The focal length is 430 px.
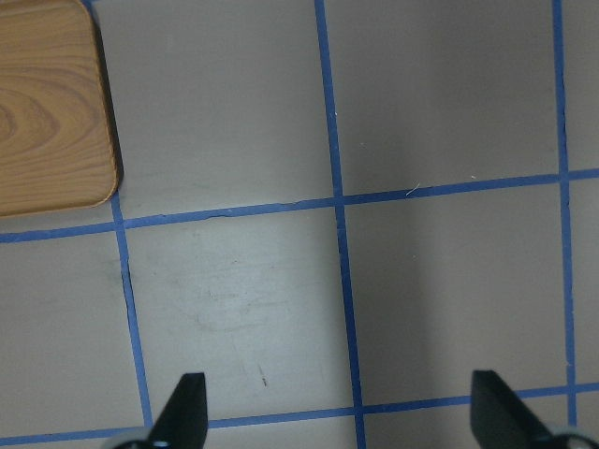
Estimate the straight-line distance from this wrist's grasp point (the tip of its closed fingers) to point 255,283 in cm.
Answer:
32.4

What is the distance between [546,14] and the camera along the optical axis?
1.457 ft

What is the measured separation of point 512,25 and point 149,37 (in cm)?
37.7

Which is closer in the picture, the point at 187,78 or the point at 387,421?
the point at 187,78

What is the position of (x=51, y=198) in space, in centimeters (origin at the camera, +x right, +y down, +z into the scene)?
(-27.4, -2.7, 46.9)

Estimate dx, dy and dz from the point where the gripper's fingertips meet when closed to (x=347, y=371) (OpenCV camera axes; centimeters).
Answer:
(3.8, 10.8, 32.7)

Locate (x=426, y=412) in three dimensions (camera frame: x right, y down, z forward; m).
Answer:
(0.139, 0.215, 0.491)

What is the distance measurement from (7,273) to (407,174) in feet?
1.494

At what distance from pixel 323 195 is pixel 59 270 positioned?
304 mm

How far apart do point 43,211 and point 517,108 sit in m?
0.520

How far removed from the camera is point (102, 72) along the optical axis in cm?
45.7

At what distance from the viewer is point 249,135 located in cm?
46.2

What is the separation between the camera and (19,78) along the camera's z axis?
0.456 metres

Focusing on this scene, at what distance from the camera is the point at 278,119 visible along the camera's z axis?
460mm

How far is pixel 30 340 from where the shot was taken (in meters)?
0.489

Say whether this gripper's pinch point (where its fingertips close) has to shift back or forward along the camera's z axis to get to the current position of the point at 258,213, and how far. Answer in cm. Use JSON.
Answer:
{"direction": "forward", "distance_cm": 30.9}

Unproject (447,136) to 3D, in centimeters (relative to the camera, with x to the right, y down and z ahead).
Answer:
(15.3, -9.3, 45.9)

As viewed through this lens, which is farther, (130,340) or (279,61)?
(130,340)

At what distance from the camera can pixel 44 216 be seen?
1.553 ft

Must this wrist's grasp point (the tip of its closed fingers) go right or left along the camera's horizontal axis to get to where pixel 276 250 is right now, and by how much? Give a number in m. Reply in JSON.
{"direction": "left", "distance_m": 0.041}

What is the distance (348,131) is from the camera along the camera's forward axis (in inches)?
18.10

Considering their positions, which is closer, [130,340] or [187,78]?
[187,78]

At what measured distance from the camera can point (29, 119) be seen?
0.461 m

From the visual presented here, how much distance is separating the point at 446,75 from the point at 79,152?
0.398 meters

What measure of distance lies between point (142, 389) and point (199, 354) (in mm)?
78
